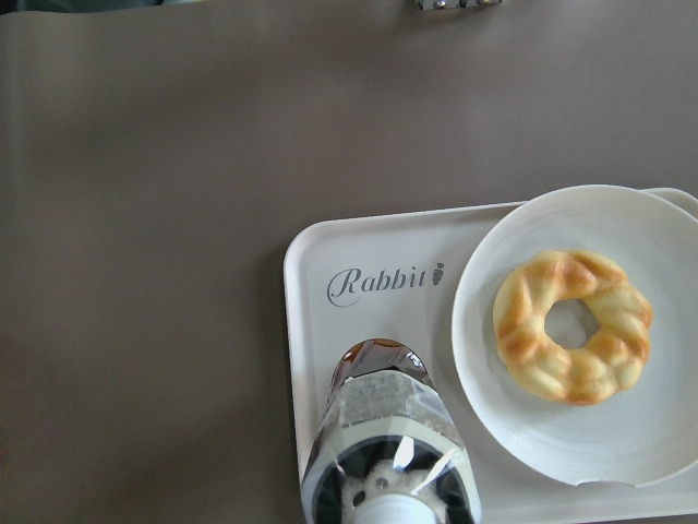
Operator: Is the spot at column 426, row 237 nearer than 50 cm to the camera or not? Write 1 for yes and 0 for no.
Robot: 1
Operator: What's the z-distance of the spot at column 257, row 231 from the camera (cm)? Just the number.
Robot: 37.9
Operator: How far does the spot at column 513, row 85 lie from the point of view of this shot (cm)? Just the number.
Robot: 37.9
Operator: What distance is the spot at column 280, row 376 from the camera at (cm)? Just the number.
Robot: 36.8
Operator: The spot at column 144, row 497 and the spot at column 1, row 154: distance (cm)? Just the number.
Robot: 28.7
